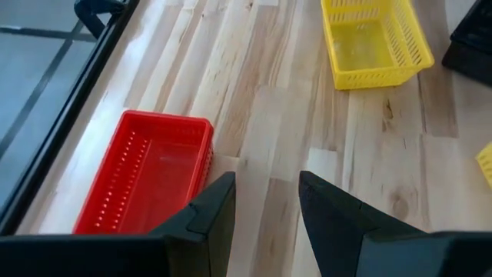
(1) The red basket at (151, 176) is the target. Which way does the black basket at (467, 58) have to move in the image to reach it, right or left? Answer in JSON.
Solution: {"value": "left"}
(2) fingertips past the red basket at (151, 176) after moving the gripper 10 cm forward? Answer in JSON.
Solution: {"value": false}
